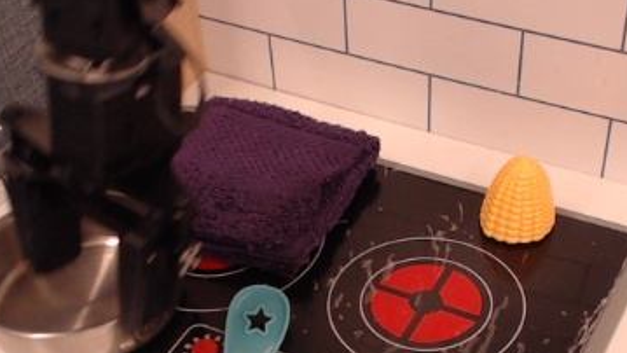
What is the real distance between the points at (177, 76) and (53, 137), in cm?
5.3
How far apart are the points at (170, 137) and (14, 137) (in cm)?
6.8
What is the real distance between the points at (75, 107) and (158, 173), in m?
0.039
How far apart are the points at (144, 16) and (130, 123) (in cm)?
4.5
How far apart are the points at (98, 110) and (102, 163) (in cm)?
2.2
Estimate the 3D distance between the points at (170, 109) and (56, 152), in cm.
4.7
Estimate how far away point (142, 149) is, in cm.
41.7
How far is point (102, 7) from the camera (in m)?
0.367
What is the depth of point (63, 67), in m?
0.375
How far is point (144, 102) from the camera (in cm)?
40.5
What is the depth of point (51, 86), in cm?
39.5
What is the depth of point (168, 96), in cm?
41.5
